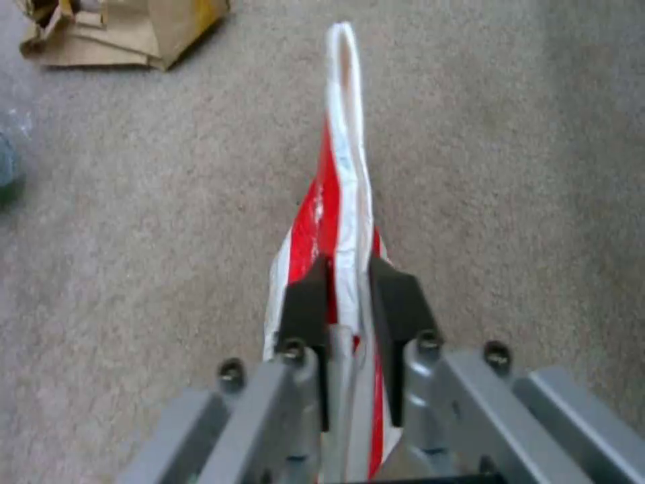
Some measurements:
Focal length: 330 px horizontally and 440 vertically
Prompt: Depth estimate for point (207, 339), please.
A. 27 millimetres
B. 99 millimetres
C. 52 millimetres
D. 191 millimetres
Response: D

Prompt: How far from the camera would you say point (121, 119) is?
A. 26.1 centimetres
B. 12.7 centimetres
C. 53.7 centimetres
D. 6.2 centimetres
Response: A

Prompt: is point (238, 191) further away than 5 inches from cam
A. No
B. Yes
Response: B

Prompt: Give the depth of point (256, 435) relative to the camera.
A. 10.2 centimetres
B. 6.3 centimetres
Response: B

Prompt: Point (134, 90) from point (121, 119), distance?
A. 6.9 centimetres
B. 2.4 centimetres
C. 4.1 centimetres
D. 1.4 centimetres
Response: B

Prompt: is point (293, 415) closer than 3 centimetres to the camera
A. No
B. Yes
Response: A

